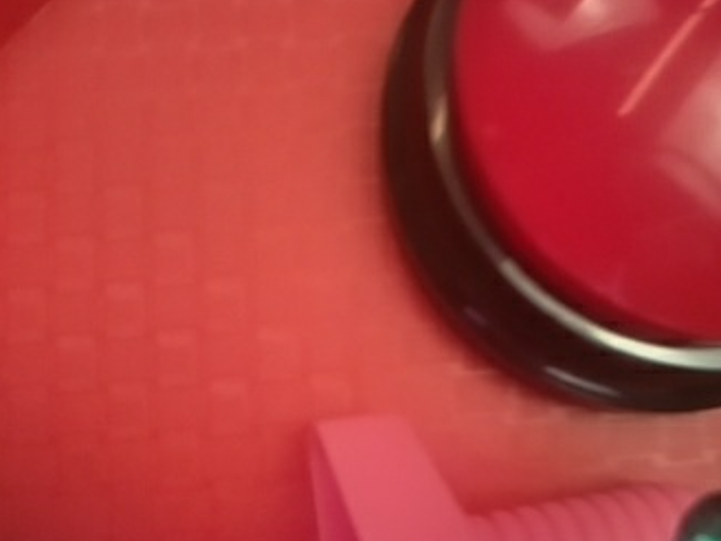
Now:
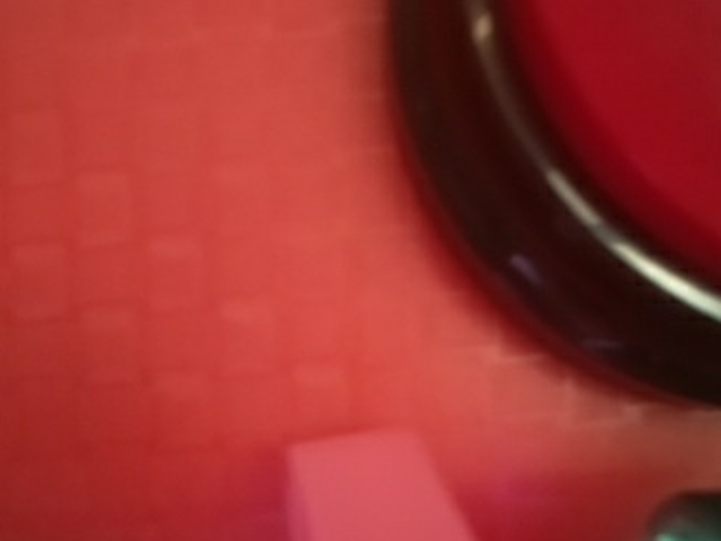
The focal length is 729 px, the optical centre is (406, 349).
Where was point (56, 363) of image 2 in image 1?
[135, 370]
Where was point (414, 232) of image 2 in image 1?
[399, 279]
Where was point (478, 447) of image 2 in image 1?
[444, 436]
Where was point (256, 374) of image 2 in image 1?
[283, 381]
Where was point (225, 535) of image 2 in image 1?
[258, 498]
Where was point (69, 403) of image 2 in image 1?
[144, 400]
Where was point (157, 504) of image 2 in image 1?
[208, 475]
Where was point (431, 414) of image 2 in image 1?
[411, 411]
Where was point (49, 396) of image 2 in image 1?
[130, 395]
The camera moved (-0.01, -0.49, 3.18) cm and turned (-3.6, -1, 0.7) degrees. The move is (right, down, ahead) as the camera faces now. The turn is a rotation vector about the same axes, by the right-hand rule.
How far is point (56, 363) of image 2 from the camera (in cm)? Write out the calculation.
Same point in image 1: (135, 370)
Lens distortion: small
Without the rotation = (135, 370) rotated by (3.6, 1, -0.7) degrees = (149, 327)
Shift in x = 149 − 56 = 93 px
Pixels from centre = 149 − 406 = -257 px
Depth = (focal length × move right − pixels from centre × move ahead) / shift = (729 × (-0.01) − (-257) × 3.18) / 93 = (-7.29 − (-817.26)) / 93 = 809.97 / 93 = 8.7 cm
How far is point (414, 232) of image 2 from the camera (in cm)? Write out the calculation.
Same point in image 1: (399, 279)
Lens distortion: small
Without the rotation = (399, 279) rotated by (3.6, 1, -0.7) degrees = (411, 232)
Shift in x = 411 − 414 = -3 px, too small to triangulate
Depth by eye ≈ 8.6 cm
